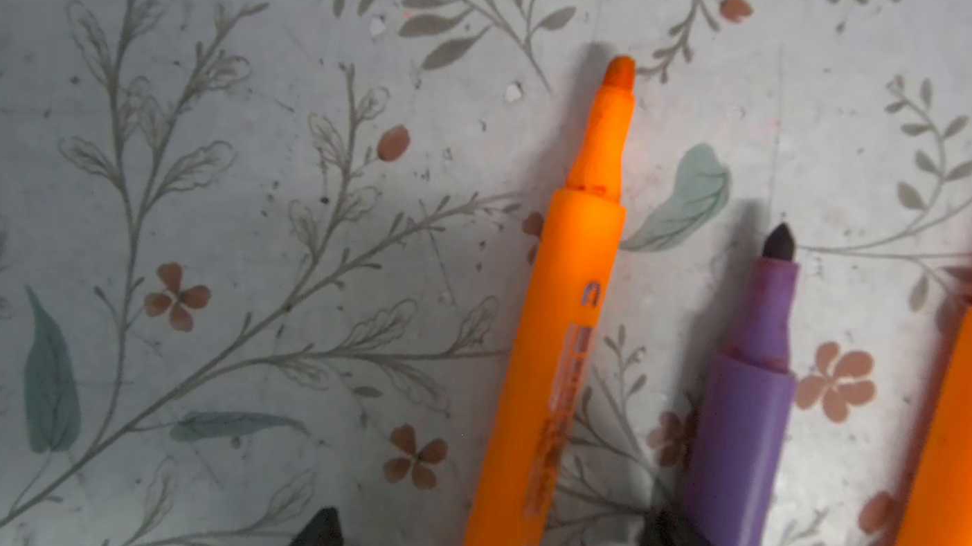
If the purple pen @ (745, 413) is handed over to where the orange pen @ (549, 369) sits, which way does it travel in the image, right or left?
left
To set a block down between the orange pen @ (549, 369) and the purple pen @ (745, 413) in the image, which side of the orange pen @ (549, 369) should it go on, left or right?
right
